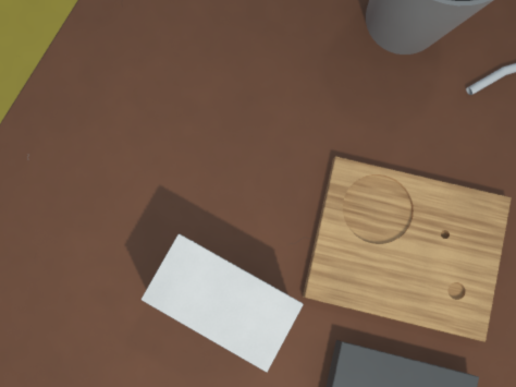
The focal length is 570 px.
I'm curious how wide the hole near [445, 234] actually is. around 7 mm
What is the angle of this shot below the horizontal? around 79 degrees
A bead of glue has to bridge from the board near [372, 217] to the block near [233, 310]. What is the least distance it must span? around 10 mm
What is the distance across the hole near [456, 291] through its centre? around 13 mm
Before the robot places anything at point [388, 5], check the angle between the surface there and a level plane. around 83 degrees
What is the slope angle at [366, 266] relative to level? around 0 degrees
